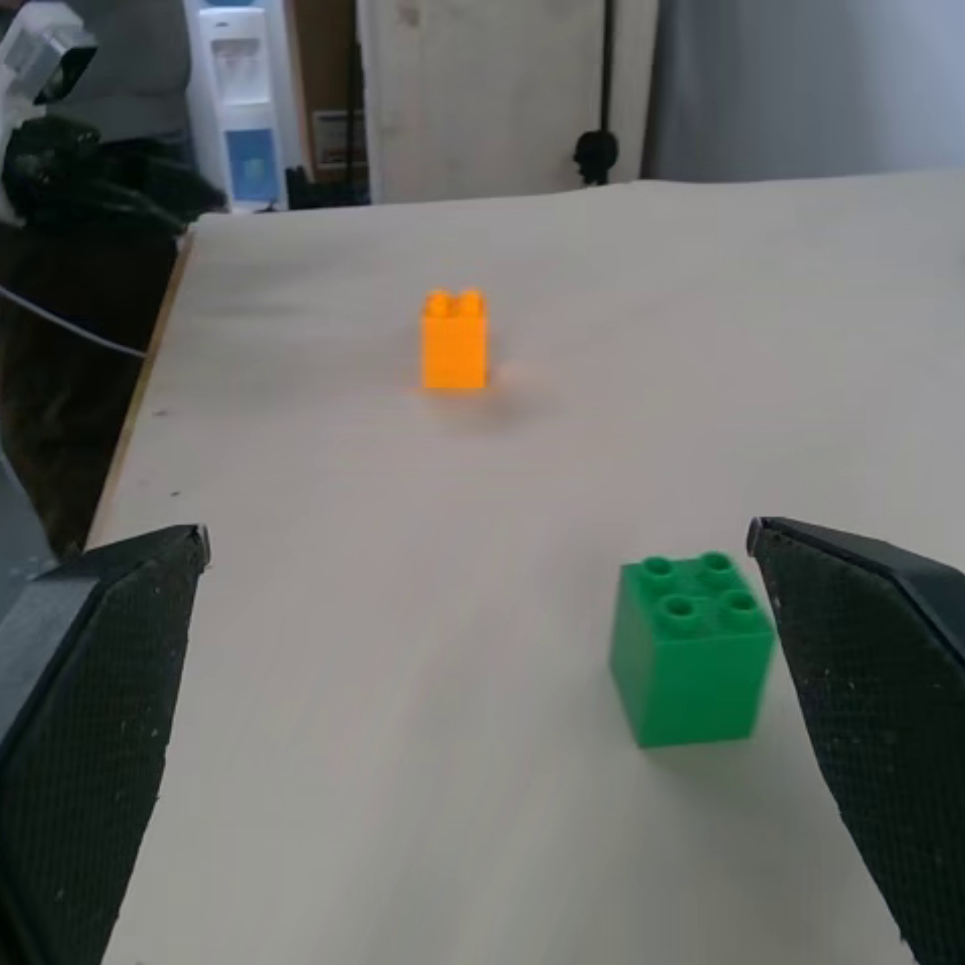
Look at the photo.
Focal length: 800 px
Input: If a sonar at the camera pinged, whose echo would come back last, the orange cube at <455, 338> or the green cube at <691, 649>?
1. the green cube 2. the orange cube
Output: 2. the orange cube
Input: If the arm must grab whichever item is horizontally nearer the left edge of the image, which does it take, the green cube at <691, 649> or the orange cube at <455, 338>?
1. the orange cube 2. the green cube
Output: 1. the orange cube
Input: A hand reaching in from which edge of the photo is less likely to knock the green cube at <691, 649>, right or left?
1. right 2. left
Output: 2. left
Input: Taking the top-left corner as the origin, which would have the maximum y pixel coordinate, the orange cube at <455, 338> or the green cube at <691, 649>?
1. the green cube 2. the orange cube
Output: 1. the green cube
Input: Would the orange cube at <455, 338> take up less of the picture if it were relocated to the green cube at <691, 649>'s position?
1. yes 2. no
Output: 2. no
